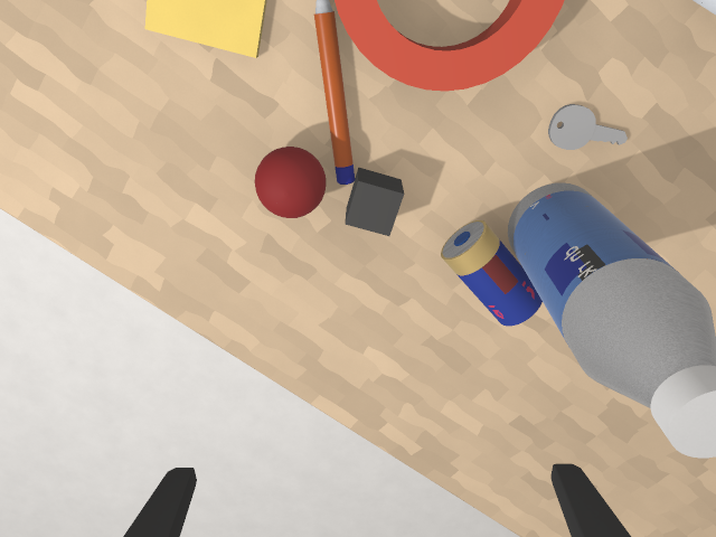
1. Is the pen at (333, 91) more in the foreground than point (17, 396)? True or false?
True.
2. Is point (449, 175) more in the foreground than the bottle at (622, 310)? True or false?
False.
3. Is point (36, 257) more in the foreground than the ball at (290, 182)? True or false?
False.
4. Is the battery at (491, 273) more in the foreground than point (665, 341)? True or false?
False.
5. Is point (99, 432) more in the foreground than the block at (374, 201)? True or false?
False.
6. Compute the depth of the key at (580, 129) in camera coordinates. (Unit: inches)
~12.3 in.
